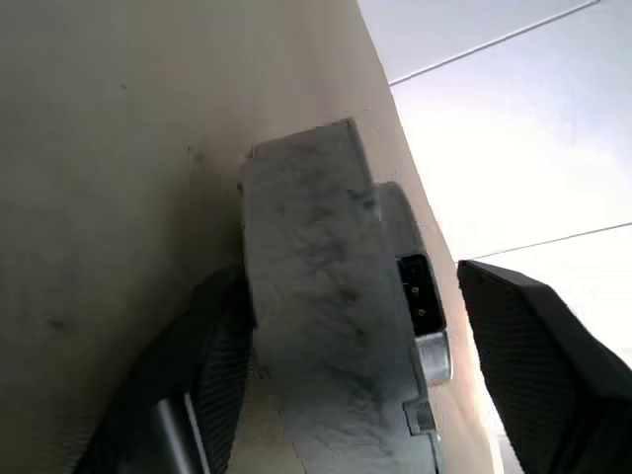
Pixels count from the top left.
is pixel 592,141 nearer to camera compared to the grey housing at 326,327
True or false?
False
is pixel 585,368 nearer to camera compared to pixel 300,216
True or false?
True
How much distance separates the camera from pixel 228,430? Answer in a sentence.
As far as I can tell, pixel 228,430 is 7.7 cm from the camera.
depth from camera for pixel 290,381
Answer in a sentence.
Measured from the camera, pixel 290,381 is 7.7 cm away.
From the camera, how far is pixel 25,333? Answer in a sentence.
In this image, the depth of pixel 25,333 is roughly 6.4 cm.
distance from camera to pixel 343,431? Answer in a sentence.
The estimated depth of pixel 343,431 from the camera is 7.9 cm.
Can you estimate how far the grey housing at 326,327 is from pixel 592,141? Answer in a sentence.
The 3D distance between pixel 592,141 and the grey housing at 326,327 comes to 74.4 cm.
